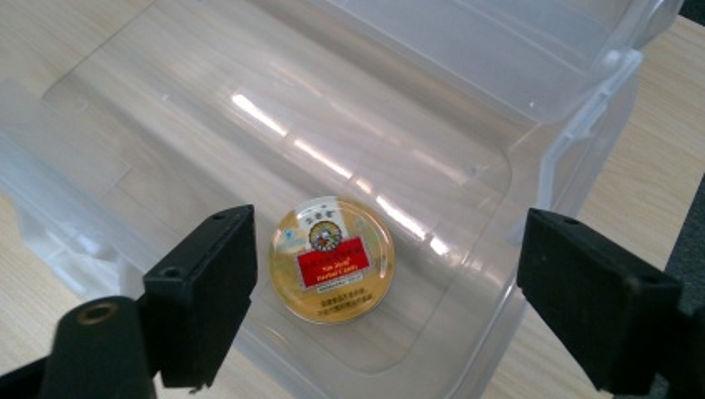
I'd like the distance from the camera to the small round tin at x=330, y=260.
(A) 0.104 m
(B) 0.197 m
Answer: B
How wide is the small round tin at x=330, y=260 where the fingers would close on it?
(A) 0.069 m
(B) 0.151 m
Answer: A
